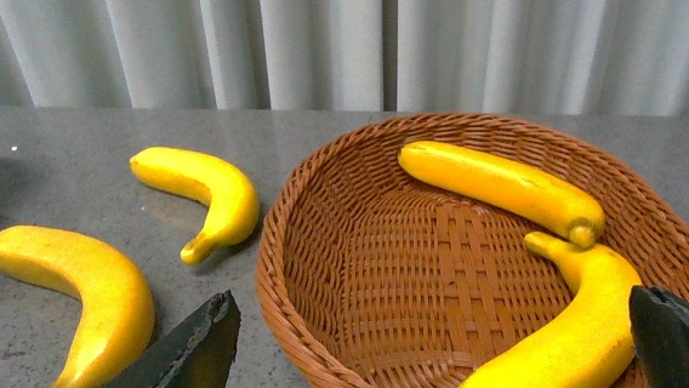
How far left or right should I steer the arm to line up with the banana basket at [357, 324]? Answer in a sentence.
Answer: To line the gripper up with the banana basket at [357, 324], it needs to move 2.2cm left.
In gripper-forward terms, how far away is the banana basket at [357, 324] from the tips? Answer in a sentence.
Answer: Only counting the approach direction, the banana basket at [357, 324] is forward of the fingertip plane by 13.9cm.
